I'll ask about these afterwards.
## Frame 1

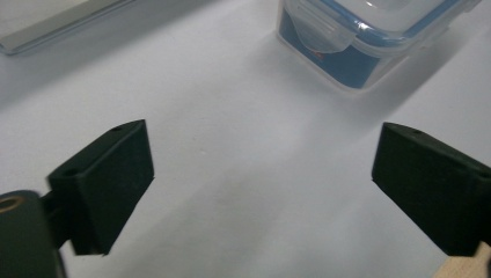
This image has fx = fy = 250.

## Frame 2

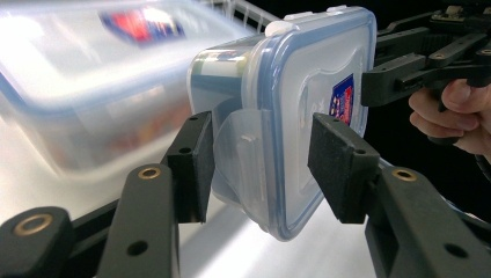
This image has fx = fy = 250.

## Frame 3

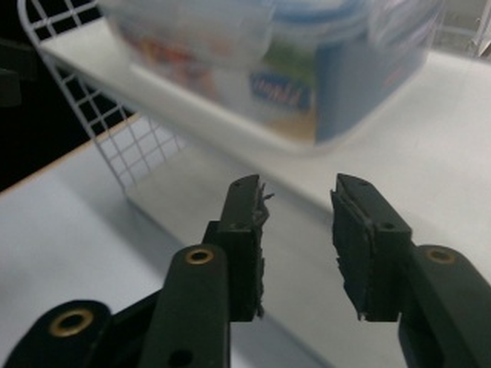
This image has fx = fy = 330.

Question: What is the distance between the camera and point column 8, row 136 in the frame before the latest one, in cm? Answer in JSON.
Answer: {"answer_cm": 39.1}

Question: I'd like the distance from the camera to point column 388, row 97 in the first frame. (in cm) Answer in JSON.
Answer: {"answer_cm": 16.6}

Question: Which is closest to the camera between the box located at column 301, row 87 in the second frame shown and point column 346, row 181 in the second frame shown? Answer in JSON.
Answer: {"answer": "point column 346, row 181 in the second frame shown"}

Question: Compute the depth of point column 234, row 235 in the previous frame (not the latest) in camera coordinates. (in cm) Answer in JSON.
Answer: {"answer_cm": 37.7}

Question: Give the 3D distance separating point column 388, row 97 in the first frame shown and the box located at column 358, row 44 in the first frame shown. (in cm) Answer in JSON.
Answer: {"answer_cm": 5.6}

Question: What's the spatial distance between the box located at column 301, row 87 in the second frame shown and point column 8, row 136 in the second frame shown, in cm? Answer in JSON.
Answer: {"answer_cm": 48.6}

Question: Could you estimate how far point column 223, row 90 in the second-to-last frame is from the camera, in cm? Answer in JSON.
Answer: {"answer_cm": 10.8}

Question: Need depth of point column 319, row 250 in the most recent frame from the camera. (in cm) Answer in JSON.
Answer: {"answer_cm": 33.0}

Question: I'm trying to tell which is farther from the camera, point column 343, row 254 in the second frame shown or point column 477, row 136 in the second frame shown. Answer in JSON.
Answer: {"answer": "point column 343, row 254 in the second frame shown"}

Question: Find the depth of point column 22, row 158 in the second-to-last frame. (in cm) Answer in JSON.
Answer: {"answer_cm": 37.4}

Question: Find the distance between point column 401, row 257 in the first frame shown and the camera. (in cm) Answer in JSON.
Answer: {"answer_cm": 12.3}

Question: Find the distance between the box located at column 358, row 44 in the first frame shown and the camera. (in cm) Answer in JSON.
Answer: {"answer_cm": 12.9}

